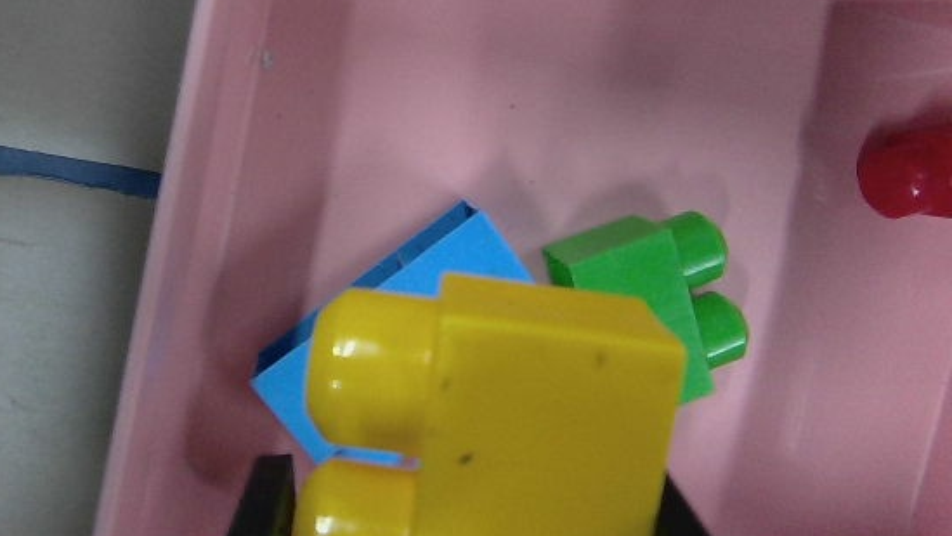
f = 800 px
Should the TCP slide left or right to align with the green block near (x=658, y=281)? Answer: right
How much distance separates the camera from the yellow block near (x=495, y=444)? Answer: 121 millimetres
wrist view, fingers at the green block near (x=658, y=281), up or down? Answer: up
